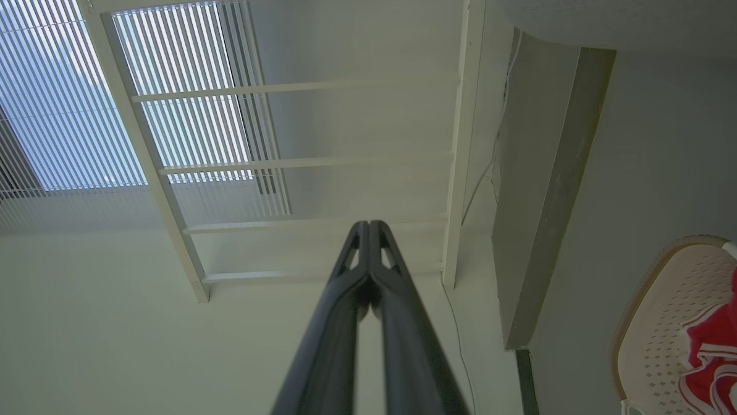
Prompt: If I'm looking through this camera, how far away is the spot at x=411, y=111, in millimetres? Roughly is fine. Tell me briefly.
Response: The depth is 950 mm.

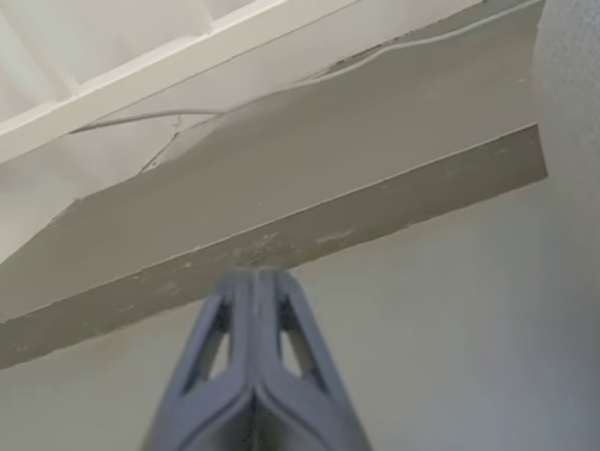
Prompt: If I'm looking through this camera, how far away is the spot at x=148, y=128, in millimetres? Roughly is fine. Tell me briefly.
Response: The depth is 1101 mm.

